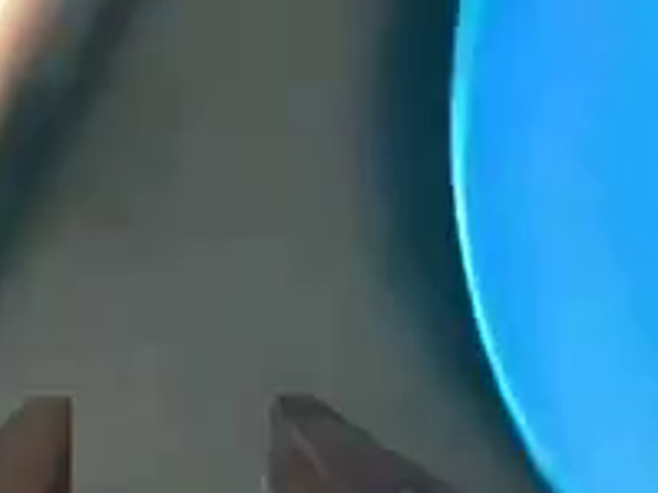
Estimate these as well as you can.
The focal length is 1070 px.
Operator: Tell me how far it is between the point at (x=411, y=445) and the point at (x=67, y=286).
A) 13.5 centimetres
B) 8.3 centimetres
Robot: B
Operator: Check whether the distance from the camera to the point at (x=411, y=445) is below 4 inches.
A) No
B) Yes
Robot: A
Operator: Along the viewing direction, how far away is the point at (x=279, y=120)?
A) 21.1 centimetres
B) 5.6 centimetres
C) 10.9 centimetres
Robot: A
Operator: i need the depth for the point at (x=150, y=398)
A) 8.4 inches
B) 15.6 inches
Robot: A
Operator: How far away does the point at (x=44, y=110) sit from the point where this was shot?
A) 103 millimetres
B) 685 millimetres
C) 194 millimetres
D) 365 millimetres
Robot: C
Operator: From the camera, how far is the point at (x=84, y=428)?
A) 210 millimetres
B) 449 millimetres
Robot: A
